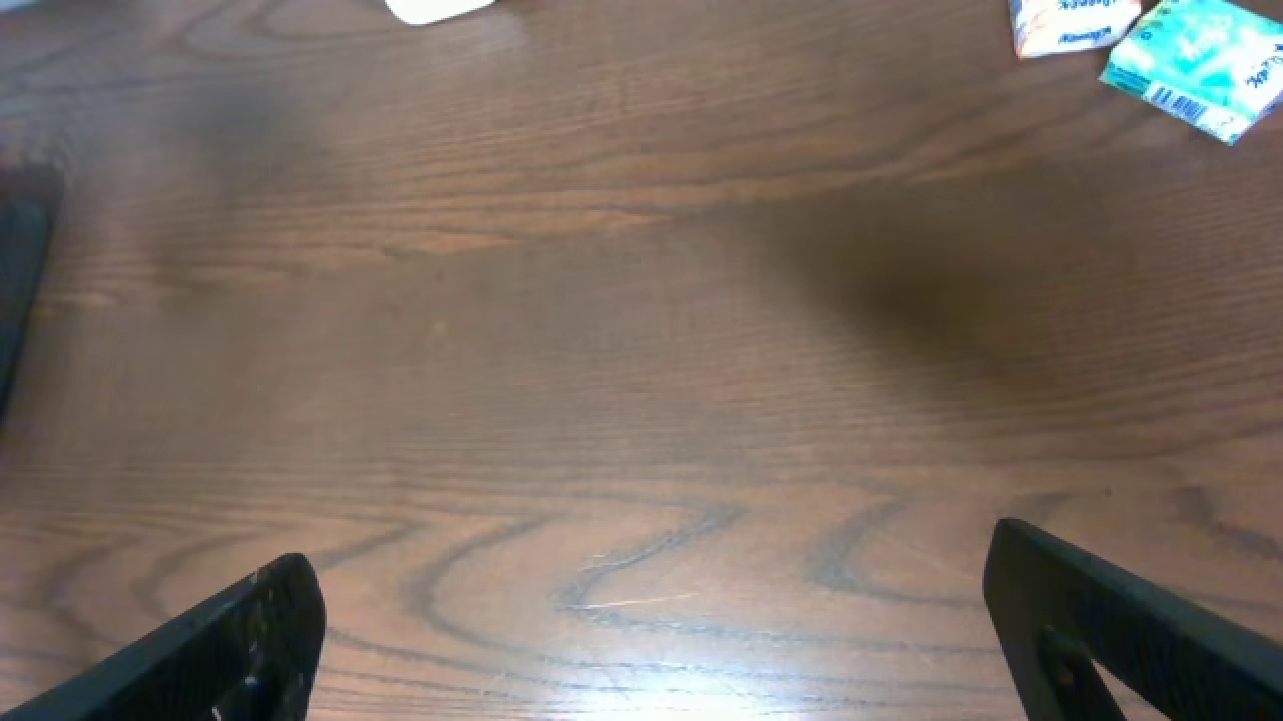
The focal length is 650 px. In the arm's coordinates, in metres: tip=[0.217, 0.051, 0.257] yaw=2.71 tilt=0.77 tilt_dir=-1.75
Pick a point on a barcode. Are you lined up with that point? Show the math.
Barcode: pixel (1183, 107)
Where the gripper would land if lowered straight down: (760, 576)
Error right in the image ≈ 0.233 m
Error up in the image ≈ 0.233 m
Image right, in the arm's axes = (cos(yaw), sin(yaw)) = (cos(2.71), sin(2.71)) = (-0.908, 0.418)
Image up, in the arm's axes = (-sin(yaw), cos(yaw)) = (-0.418, -0.908)
Move = error right × image right + error up × image up = 0.233 × (-0.908, 0.418) + 0.233 × (-0.418, -0.908) = (-0.309, -0.114) m
Target = tip + move = (0.217, 0.051) + (-0.309, -0.114) = (-0.092, -0.063) m
Length of the move = √((-0.309)² + (-0.114)²) = 0.329 m
Lined up (within 0.02 m)? 0.329 ≥ 0.02, so no
